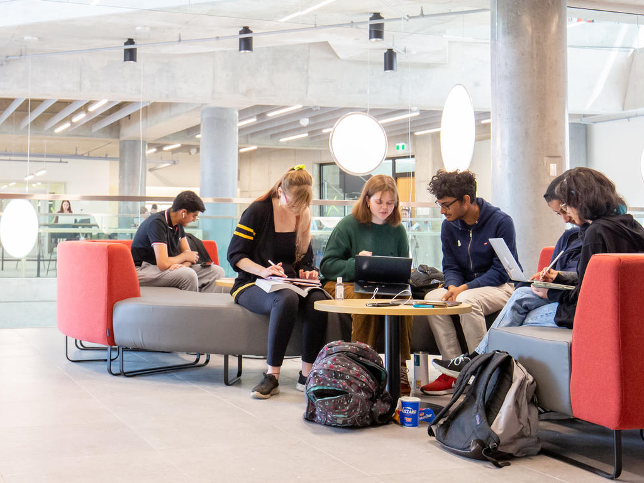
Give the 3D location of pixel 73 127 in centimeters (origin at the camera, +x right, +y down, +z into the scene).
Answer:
(-590, -270, 1766)

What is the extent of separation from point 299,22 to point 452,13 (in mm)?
1816

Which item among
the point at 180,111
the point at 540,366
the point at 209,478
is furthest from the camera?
the point at 180,111

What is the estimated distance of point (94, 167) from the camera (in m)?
20.5

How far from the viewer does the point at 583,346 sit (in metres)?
2.58

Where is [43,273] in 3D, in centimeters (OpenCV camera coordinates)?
(-283, 32, 752)

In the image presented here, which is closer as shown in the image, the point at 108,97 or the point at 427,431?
the point at 427,431

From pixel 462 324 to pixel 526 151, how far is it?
2.92m

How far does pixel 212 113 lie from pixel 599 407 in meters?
11.0

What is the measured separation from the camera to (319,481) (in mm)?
2348

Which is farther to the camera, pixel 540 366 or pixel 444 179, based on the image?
pixel 444 179

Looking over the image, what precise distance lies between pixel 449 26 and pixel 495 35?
3.89 metres

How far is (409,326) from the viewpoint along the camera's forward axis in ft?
12.0

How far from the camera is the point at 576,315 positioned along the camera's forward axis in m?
2.61

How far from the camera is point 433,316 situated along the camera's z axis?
3.61m

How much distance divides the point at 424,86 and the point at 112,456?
10852 millimetres

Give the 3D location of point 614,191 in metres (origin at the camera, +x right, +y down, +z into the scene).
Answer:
(1.06, -0.18, 2.90)

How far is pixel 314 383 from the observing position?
310 cm

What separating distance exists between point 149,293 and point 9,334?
1809 mm

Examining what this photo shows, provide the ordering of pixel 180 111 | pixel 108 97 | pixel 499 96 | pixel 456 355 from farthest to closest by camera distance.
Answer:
pixel 180 111
pixel 108 97
pixel 499 96
pixel 456 355

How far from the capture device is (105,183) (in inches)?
814

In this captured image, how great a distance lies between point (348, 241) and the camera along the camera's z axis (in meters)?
3.89
